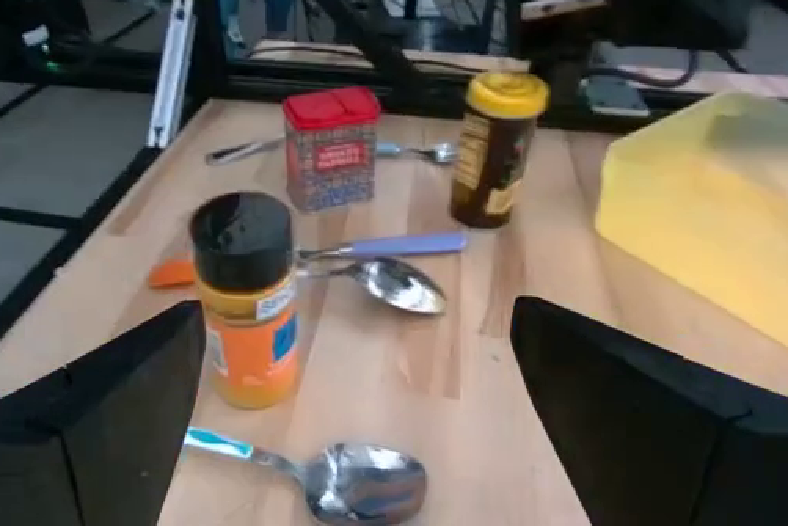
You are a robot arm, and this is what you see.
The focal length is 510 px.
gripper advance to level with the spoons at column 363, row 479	3.1 inches
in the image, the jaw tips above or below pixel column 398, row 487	above
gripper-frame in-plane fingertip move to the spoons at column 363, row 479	right by 0.3 inches, then down by 4.9 inches
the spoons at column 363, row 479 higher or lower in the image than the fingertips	lower
